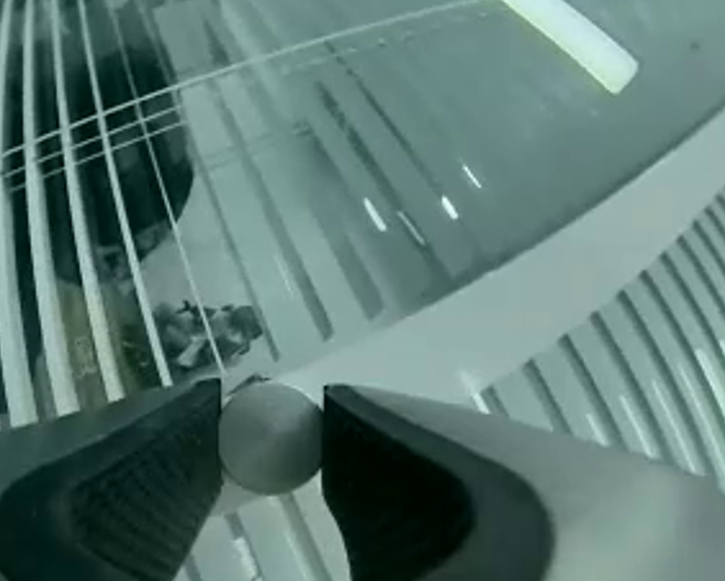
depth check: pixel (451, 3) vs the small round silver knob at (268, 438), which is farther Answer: Pixel (451, 3)
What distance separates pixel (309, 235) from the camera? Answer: ~17.0 centimeters
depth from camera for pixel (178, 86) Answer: ~17.9 centimeters
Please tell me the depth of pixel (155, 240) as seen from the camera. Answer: ~15.6 centimeters
